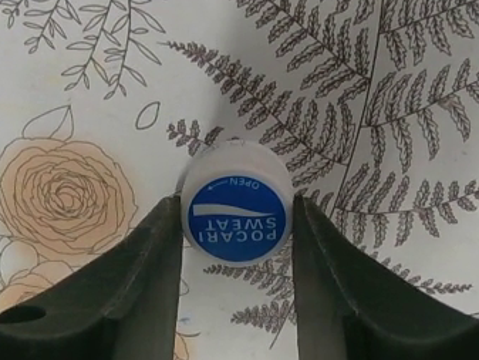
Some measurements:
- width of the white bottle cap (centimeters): 3
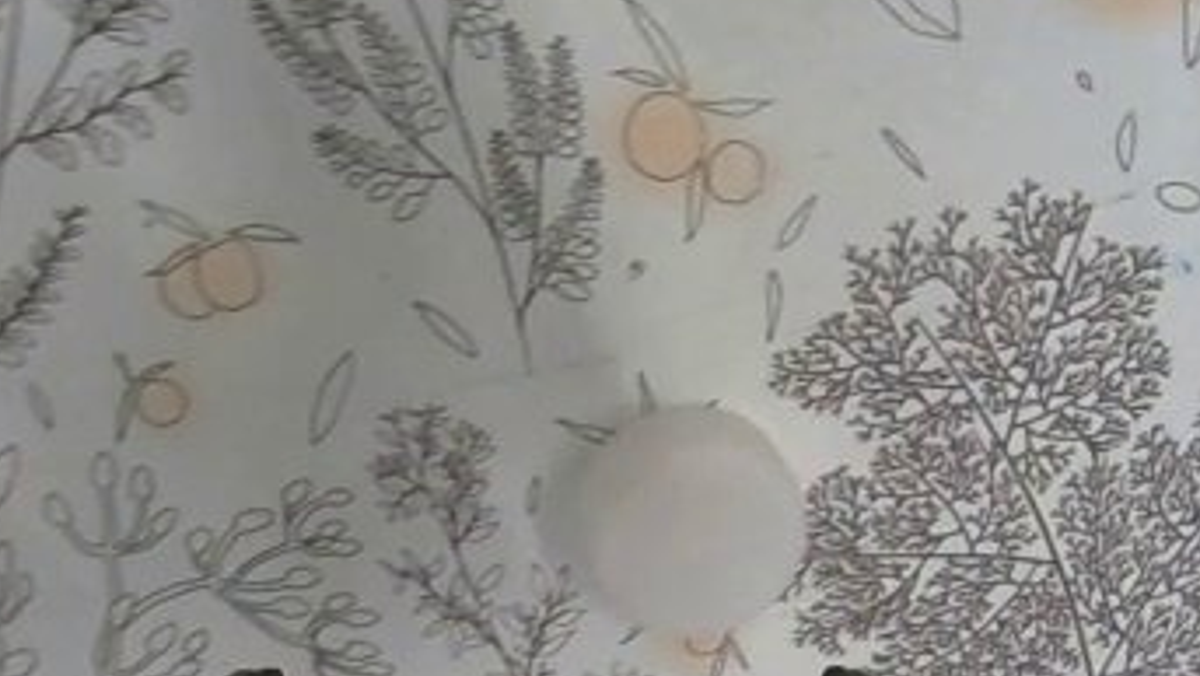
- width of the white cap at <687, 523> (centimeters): 3
